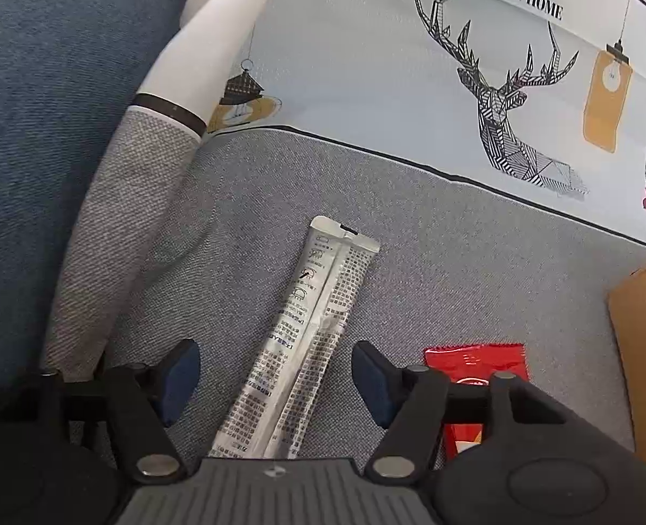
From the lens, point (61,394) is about 7.4 centimeters away.
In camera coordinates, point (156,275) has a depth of 17.9 centimeters.
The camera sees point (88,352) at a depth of 11.5 centimeters.
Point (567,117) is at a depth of 35.5 centimeters.
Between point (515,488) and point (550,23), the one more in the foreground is point (515,488).
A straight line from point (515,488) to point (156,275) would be 17.0 centimeters long.
